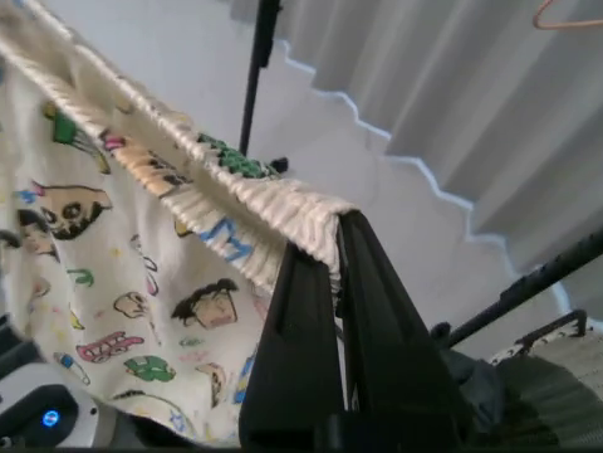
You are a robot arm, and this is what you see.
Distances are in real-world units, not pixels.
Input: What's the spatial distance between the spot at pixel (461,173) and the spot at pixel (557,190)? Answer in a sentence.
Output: The actual distance between the spot at pixel (461,173) and the spot at pixel (557,190) is close to 0.296 m.
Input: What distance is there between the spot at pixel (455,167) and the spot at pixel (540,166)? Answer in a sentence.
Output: The spot at pixel (455,167) and the spot at pixel (540,166) are 0.286 m apart.
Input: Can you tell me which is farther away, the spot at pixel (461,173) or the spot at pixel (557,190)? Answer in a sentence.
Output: Of the two, the spot at pixel (461,173) and the spot at pixel (557,190), the farther is the spot at pixel (461,173).
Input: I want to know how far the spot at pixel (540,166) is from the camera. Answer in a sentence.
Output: Relative to the camera, the spot at pixel (540,166) sits at a depth of 1.135 m.
